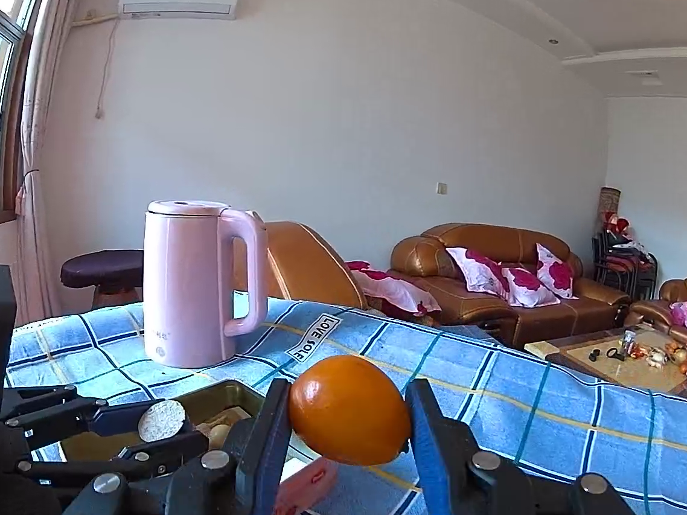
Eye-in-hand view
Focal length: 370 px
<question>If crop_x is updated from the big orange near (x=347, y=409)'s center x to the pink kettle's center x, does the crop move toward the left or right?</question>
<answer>left</answer>
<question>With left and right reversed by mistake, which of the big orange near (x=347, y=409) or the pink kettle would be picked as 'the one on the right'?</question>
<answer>the pink kettle</answer>
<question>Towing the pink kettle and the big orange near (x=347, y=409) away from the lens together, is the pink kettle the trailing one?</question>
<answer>no</answer>
